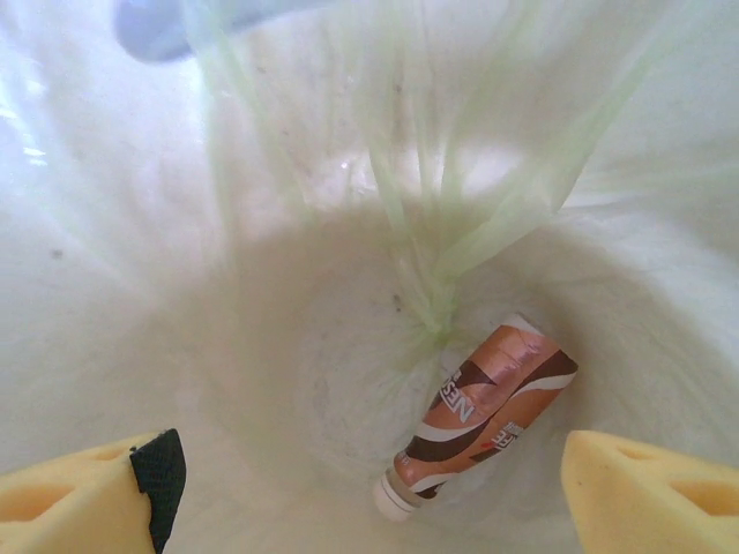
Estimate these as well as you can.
Query: From the viewpoint of someone looking out from the camera, is the brown-and-orange labelled bottle located at (x=516, y=372) on their right or left?
A: right
B: left
Result: A
Query: With scissors working up from the picture's bottom, which of the brown-and-orange labelled bottle located at (x=516, y=372) or the white cap located at (x=388, y=501) do they reach first?
A: the white cap
B: the brown-and-orange labelled bottle
Result: A
Query: Which side of the white cap located at (x=388, y=501) is the inner side, facing the brown-and-orange labelled bottle located at (x=516, y=372), in the image, right or left?
A: left
B: right
Result: B
Query: If this photo were turned upside down, which would then appear lower in it: the brown-and-orange labelled bottle located at (x=516, y=372) or the white cap located at (x=388, y=501)?
A: the white cap
B: the brown-and-orange labelled bottle
Result: B
